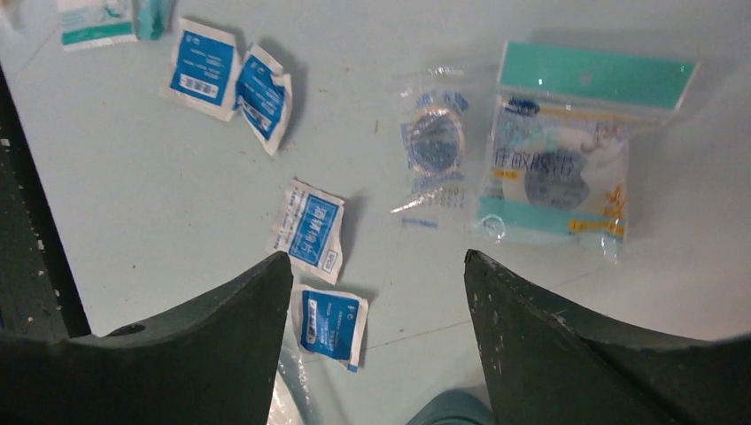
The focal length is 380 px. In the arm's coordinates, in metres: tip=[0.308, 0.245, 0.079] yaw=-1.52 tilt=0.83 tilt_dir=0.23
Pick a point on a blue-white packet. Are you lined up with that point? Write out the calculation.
Blue-white packet: at (329, 312)
Where the gripper would land if lowered straight down: (400, 235)
Offset right in the image: about -0.042 m
Offset up in the image: about -0.047 m
Image right, in the arm's axes = (cos(yaw), sin(yaw)) = (cos(-1.52), sin(-1.52)) = (0.051, -0.999)
Image up, in the arm's axes = (-sin(yaw), cos(yaw)) = (0.999, 0.051)
Move = offset right * image right + offset up * image up = -0.042 * (0.051, -0.999) + (-0.047) * (0.999, 0.051) = (-0.049, 0.040) m
New position = tip + move = (0.308, 0.245) + (-0.049, 0.040) = (0.259, 0.285) m
Length of the move = sqrt((-0.049)^2 + 0.040^2) = 0.063 m
Lined up (within 0.02 m)? 0.063 >= 0.02, so no
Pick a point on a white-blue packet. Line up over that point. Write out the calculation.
White-blue packet: at (205, 66)
Where the gripper would land if lowered straight down: (400, 235)
Offset right in the image: about -0.119 m
Offset up in the image: about 0.099 m
Image right, in the arm's axes = (cos(yaw), sin(yaw)) = (cos(-1.52), sin(-1.52)) = (0.051, -0.999)
Image up, in the arm's axes = (-sin(yaw), cos(yaw)) = (0.999, 0.051)
Move = offset right * image right + offset up * image up = -0.119 * (0.051, -0.999) + 0.099 * (0.999, 0.051) = (0.093, 0.124) m
New position = tip + move = (0.308, 0.245) + (0.093, 0.124) = (0.401, 0.369) m
Length of the move = sqrt(0.093^2 + 0.124^2) = 0.155 m
Lined up before moving (within 0.02 m)? 0.155 >= 0.02, so no
